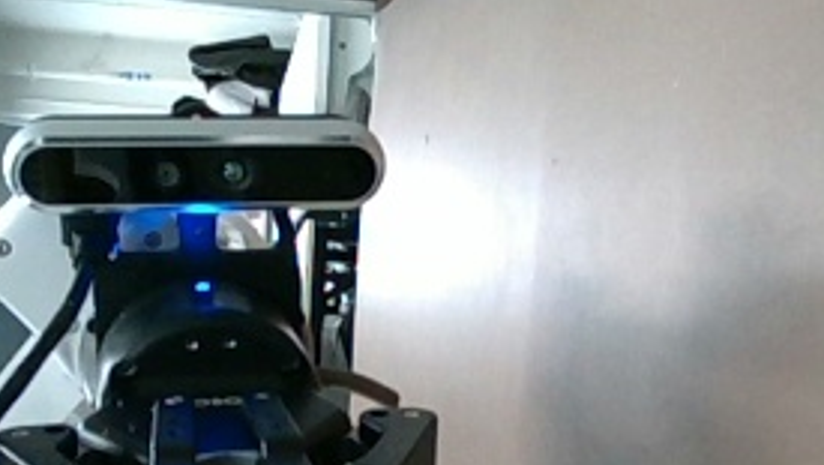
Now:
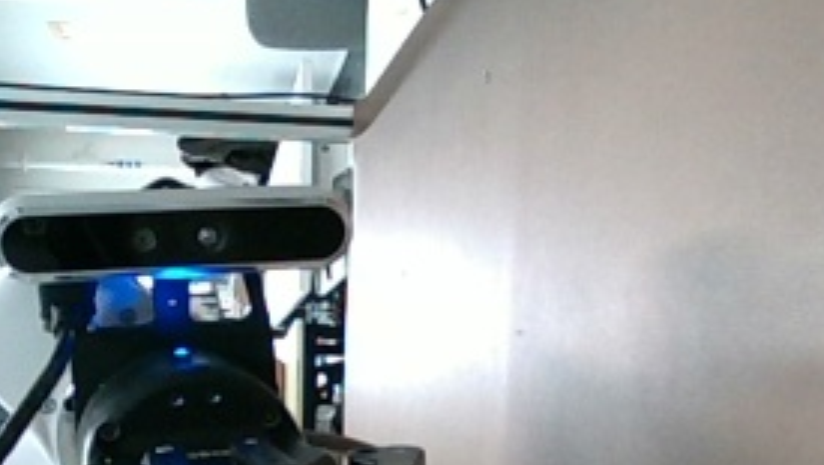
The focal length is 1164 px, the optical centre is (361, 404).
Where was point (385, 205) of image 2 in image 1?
[407, 74]
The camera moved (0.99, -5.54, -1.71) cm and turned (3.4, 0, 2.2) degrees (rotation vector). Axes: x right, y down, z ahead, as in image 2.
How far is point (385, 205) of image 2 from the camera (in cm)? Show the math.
Match in image 1: (407, 74)
Lens distortion: small
Without the rotation = (407, 74) rotated by (-3.4, 0, -2.2) degrees = (395, 146)
Shift in y = 146 - 205 = -59 px
Pixels from centre = 146 - 404 = -258 px
Depth = (focal length × move down - pixels from centre × move ahead) / shift = (1164 × (-5.54) - (-258) × (-1.71)) / (-59) = (-6448.56 - 441.18) / (-59) = -6889.74 / (-59) = 116.8 cm
